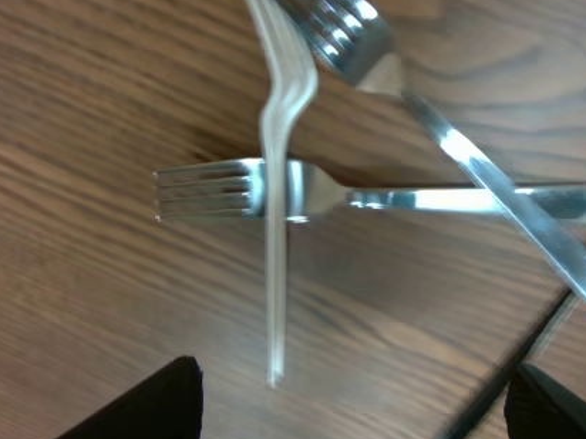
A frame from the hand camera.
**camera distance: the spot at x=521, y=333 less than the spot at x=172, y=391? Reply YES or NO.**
NO

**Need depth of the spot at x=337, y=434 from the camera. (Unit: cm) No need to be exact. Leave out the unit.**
22

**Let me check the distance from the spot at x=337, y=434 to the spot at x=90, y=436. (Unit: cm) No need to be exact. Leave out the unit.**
18

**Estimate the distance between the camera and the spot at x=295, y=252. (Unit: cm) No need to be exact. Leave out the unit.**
20

